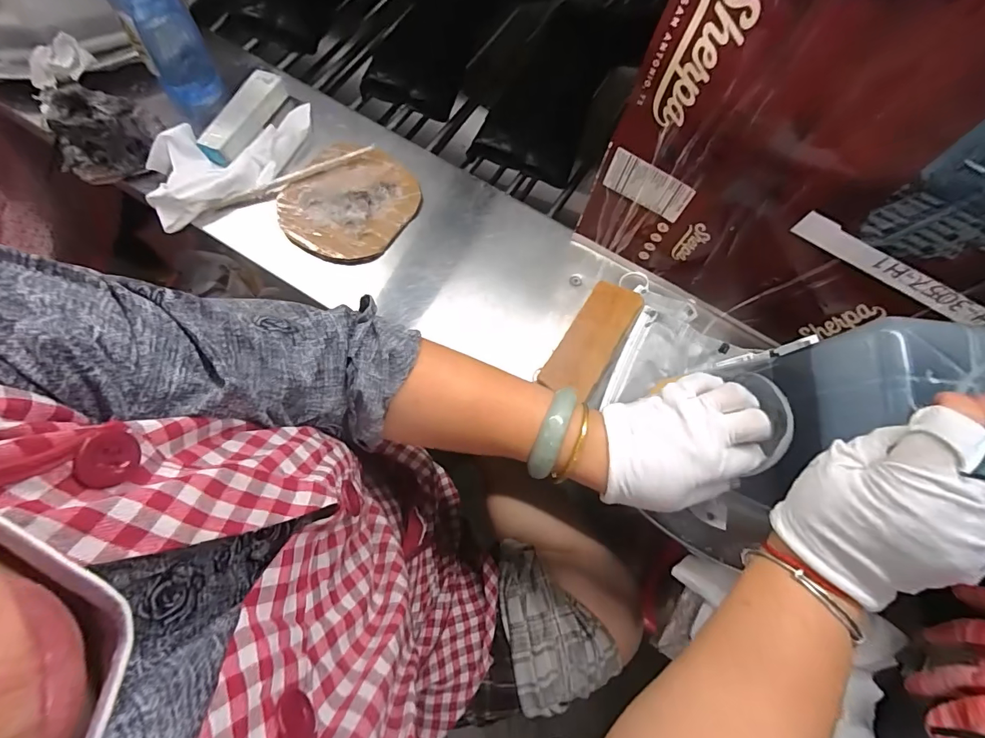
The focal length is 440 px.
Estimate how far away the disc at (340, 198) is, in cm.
51.7
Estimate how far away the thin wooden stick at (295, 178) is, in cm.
52.4
